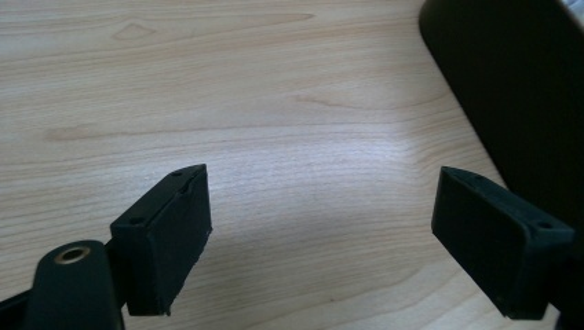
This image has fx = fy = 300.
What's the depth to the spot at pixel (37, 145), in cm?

I'd say 13.3cm.

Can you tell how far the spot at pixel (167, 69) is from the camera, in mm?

It's about 155mm away.

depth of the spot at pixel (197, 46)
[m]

Looks like 0.163m.

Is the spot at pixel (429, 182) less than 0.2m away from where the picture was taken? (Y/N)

Y

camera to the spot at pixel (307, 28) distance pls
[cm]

Somewhere near 17.7cm.

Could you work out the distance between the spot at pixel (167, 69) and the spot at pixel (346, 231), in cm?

That's roughly 12.2cm.

